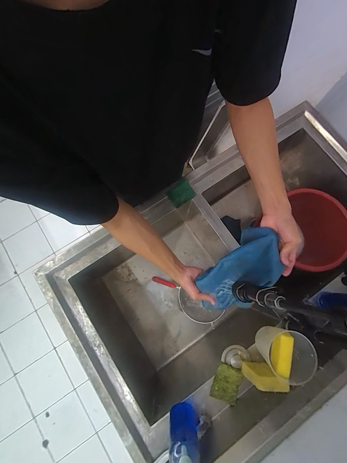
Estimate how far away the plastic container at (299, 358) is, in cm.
53.8
